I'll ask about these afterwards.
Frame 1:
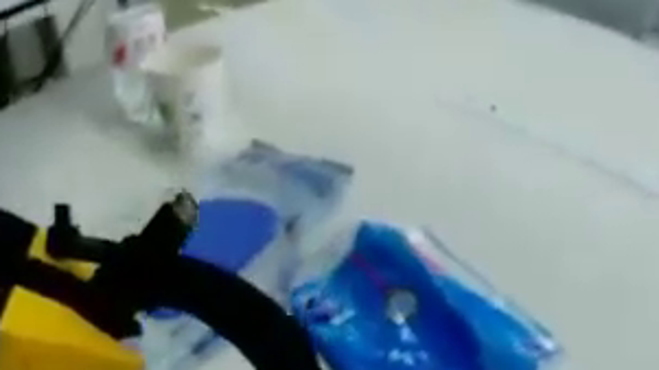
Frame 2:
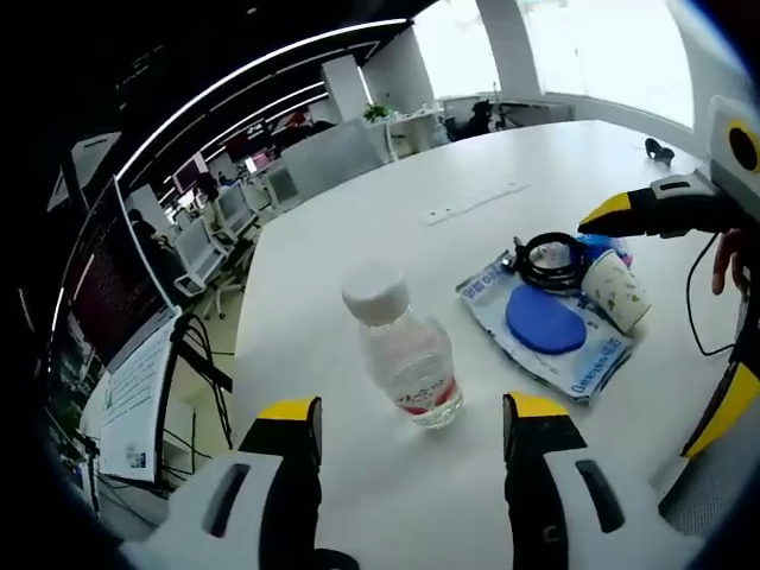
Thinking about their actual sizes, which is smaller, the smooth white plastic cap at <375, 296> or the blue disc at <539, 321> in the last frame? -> the smooth white plastic cap
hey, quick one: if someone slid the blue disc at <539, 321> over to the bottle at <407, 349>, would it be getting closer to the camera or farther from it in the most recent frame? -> closer
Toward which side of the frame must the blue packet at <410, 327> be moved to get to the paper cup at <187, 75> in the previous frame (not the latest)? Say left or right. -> left
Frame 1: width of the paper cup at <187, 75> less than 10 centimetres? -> yes
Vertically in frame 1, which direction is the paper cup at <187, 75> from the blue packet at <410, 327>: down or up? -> up
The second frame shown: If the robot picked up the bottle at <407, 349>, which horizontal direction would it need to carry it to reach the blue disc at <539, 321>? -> right
